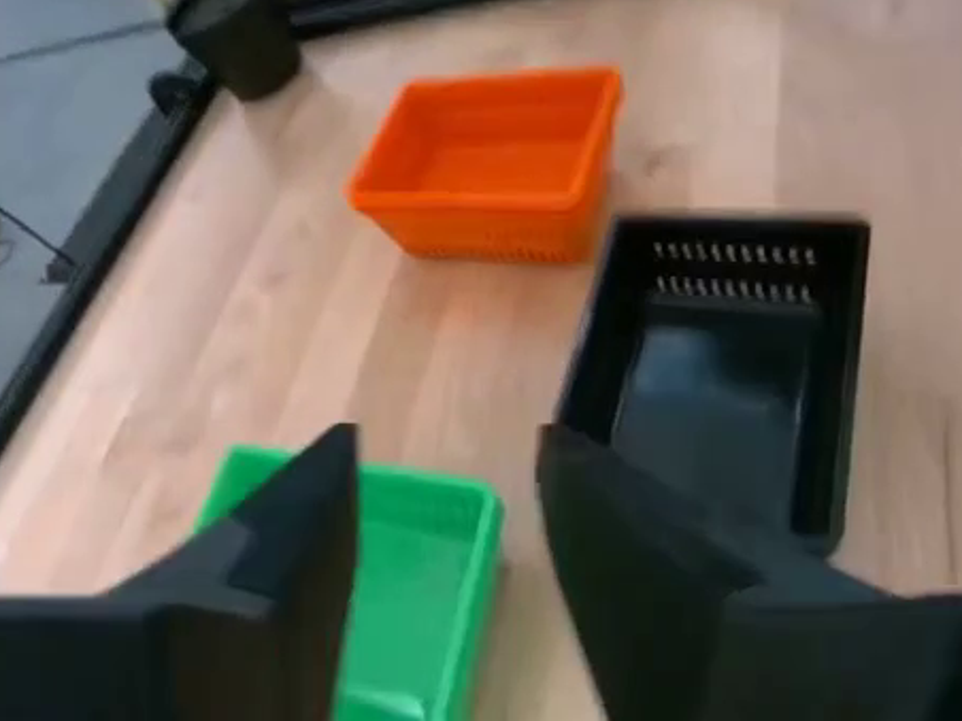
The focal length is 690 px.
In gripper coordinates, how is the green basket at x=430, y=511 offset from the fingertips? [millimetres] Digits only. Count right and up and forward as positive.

11, -138, 195

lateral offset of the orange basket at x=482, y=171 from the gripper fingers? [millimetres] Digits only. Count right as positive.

57

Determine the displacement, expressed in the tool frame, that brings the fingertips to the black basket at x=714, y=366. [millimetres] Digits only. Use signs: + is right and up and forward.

160, -79, 238

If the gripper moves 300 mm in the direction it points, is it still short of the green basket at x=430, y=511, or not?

no

